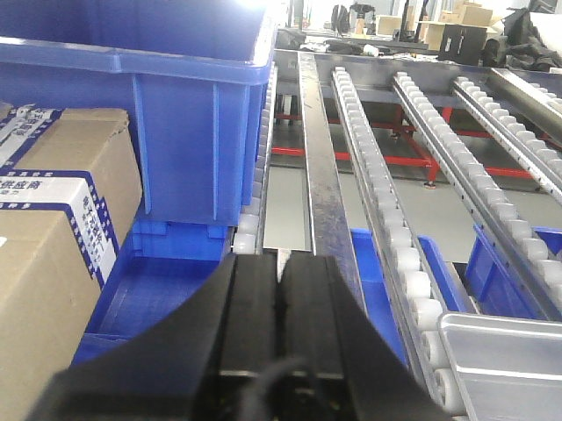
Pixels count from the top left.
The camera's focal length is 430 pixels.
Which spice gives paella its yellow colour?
Saffron
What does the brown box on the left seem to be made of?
It seems to be made of cardboard.
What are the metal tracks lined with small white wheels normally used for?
They let boxes or bins roll along easily.
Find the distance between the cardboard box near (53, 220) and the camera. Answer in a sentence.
From where the picture was taken, the cardboard box near (53, 220) is about 26 cm away.
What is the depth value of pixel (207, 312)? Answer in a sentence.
The z-distance from the camera to pixel (207, 312) is 9 cm.
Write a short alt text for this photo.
Gripper facing a roller rack with bins and boxes
